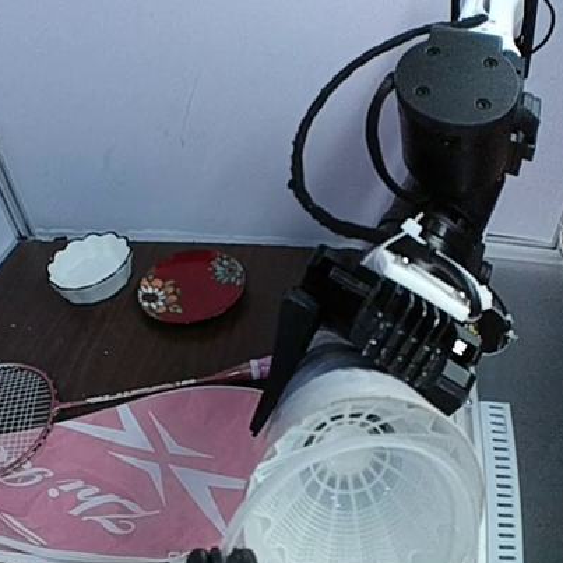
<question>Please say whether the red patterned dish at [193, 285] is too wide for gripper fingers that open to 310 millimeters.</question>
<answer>No.</answer>
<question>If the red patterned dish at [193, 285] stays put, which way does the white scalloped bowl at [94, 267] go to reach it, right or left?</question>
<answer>Right.</answer>
